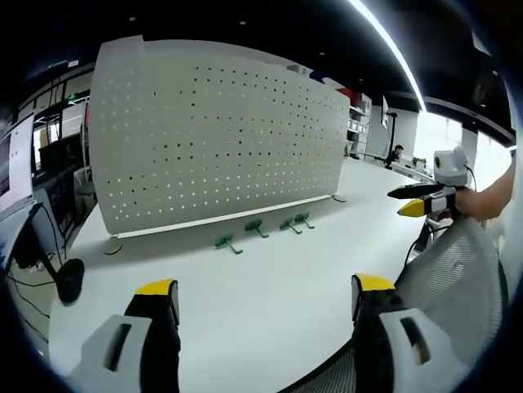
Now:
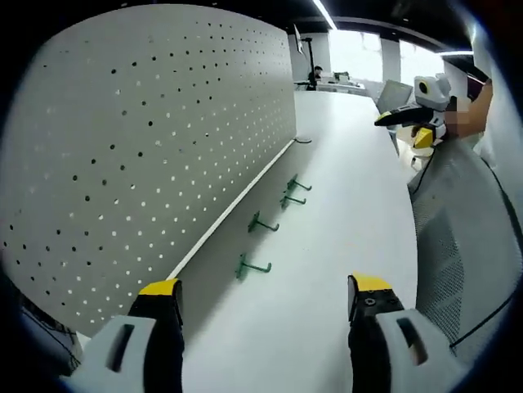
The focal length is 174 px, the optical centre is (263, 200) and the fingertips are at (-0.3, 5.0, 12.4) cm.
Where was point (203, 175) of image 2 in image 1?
[236, 178]
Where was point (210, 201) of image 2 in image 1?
[234, 198]
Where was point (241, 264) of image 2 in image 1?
[224, 240]
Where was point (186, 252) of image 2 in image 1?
[193, 220]
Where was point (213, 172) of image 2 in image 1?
[245, 180]
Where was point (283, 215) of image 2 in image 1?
[277, 233]
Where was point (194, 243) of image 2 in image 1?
[201, 218]
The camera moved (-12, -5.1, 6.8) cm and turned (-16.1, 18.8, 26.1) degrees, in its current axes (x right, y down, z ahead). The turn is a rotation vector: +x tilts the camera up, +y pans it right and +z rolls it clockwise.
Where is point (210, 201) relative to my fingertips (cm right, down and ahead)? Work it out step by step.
Match in image 1: (234, 198)
Lens distortion: small
With the camera's turn undone = (234, 198) rotated by (16.1, -18.8, -26.1) degrees = (159, 175)
Disparity in x = 159 - 210 = -51 px
Pixels from centre = 159 - 263 = -104 px
Depth = (focal length * move right - pixels from centre * move ahead) / disparity = (174 * (-12) - (-104) * 6.8) / (-51) = (-2088 - (-707.2)) / (-51) = -1380.8 / (-51) = 27.1 cm
Right of the camera ≈ -8.7 cm
Down from the camera ≈ 0.3 cm
Offset = (right, down, depth) - fingertips = (-8.7, 0.3, 27.1) - (-0.3, 5.0, 12.4) = (-8.4, -4.7, 14.7) cm
Between the fingers? no
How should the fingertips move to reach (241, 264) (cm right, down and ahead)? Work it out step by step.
Match in image 1: (224, 240)
Lens distortion: small
With the camera's turn undone = (224, 240) rotated by (16.1, -18.8, -26.1) degrees = (175, 221)
Disparity in x = 175 - 241 = -66 px
Pixels from centre = 175 - 263 = -88 px
Depth = (focal length * move right - pixels from centre * move ahead) / disparity = (174 * (-12) - (-88) * 6.8) / (-66) = (-2088 - (-598.4)) / (-66) = -1489.6 / (-66) = 22.6 cm
Right of the camera ≈ -3.1 cm
Down from the camera ≈ 8.8 cm
Offset = (right, down, depth) - fingertips = (-3.1, 8.8, 22.6) - (-0.3, 5.0, 12.4) = (-2.8, 3.8, 10.2) cm
Between the fingers? no
